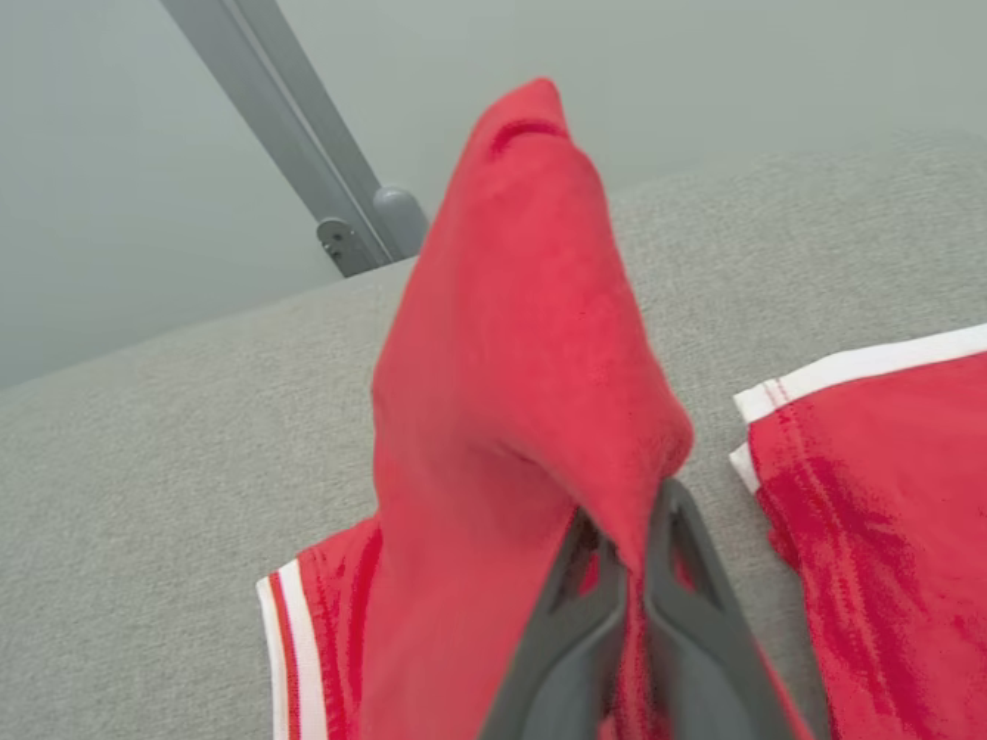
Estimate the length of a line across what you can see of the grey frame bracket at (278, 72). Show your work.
Real size ≈ 7.5 cm
Endpoints: (233, 103), (306, 54)
Size in pixels = sqrt((306 - 233)^2 + (103 - 54)^2) = 88 px
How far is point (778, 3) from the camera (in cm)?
61.7
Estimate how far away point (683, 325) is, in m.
0.334
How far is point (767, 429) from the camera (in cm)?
25.4
